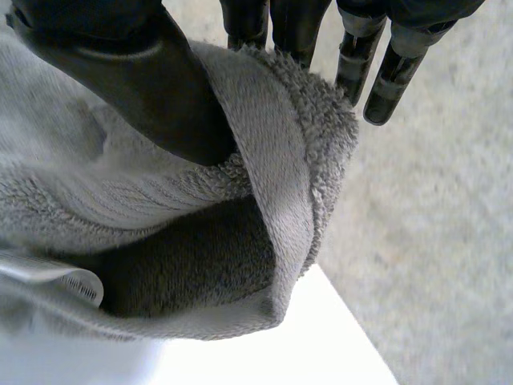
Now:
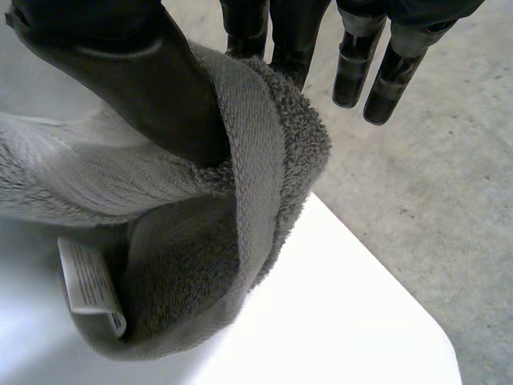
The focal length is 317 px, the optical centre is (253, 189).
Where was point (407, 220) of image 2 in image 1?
[380, 269]
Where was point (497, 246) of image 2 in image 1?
[464, 310]
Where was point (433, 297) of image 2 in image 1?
[394, 351]
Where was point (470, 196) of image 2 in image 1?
[445, 254]
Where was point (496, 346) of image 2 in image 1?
out of view
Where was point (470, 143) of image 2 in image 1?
[453, 202]
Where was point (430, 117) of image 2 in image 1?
[418, 169]
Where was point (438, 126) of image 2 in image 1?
[425, 180]
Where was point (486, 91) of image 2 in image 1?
[475, 154]
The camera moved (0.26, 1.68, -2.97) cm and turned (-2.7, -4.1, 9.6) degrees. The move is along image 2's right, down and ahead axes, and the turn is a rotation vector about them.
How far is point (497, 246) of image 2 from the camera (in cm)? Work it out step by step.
In image 1: (464, 310)
Lens distortion: small
Without the rotation = (464, 310) rotated by (2.7, 4.1, -9.6) degrees = (512, 259)
Disparity in x = 512 - 497 = 15 px
Pixels from centre = 512 - 253 = 259 px
Depth = (focal length * move right - pixels from centre * move ahead) / disparity = (317 * 0.26 - 259 * (-2.97)) / 15 = (82.42 - (-769.23)) / 15 = 851.65 / 15 = 56.8 cm
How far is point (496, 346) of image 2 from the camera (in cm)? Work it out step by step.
In image 1: out of view, so can't triangulate
Depth ~ 58.2 cm
